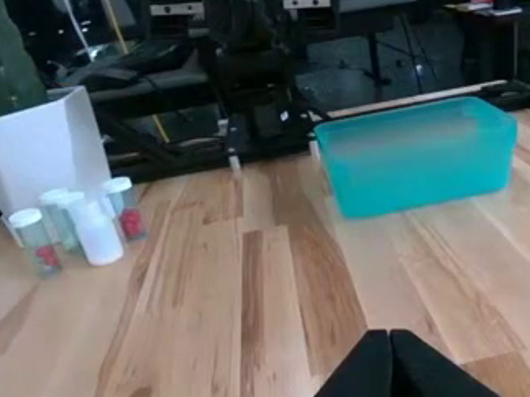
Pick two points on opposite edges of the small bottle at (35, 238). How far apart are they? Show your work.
Real size ~ 6.3 cm
Edge pixels: (21, 210), (53, 273)
Size in the image = sqrt((53 - 21)**2 + (273 - 210)**2) = 71 px
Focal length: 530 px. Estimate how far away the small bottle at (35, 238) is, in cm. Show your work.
Depth = focal length * real size / size in the image = 530 * 6.3 / 71 = 47.0 cm
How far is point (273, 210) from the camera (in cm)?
54.5
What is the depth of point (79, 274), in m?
0.480
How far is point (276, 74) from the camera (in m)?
0.672
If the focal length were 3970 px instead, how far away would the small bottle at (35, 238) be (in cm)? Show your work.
Depth = focal length * real size / size in the image = 3970 * 6.3 / 71 = 352.3 cm
